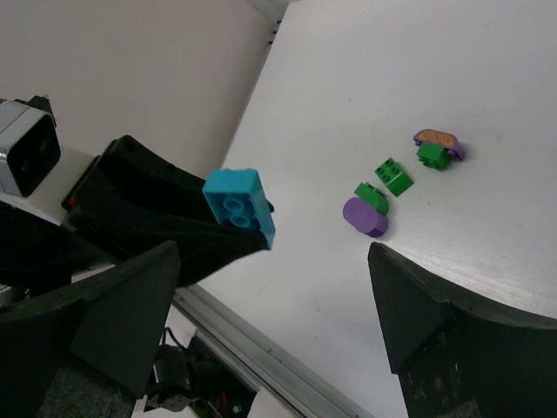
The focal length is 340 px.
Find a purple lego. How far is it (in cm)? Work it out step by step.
Location: (360, 215)
Endpoints: (345, 203), (384, 232)
Apparent span = √((384 - 345)² + (232 - 203)²) = 49 px
Real span ≈ 7.0 cm
Depth = focal length · real span / apparent span = 340 · 7.0 / 49 = 48.6 cm
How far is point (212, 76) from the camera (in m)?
0.807
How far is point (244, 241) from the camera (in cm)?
23.8
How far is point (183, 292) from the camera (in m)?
0.763
